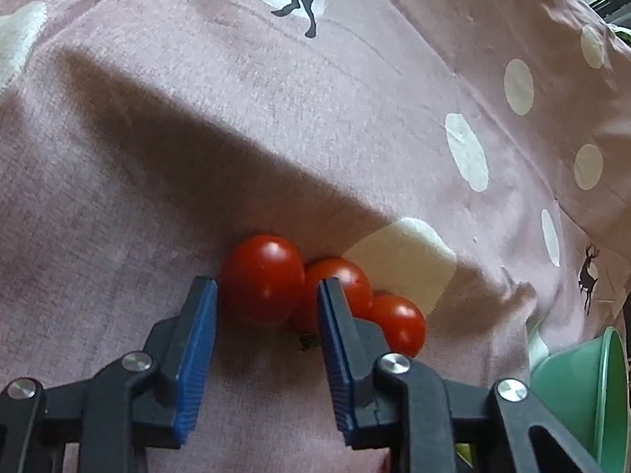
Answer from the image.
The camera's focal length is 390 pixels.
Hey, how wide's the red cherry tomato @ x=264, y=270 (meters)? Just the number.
0.026
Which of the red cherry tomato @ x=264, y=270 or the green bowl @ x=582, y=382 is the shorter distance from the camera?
red cherry tomato
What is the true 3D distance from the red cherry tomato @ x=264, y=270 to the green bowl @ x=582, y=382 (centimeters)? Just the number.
22.3
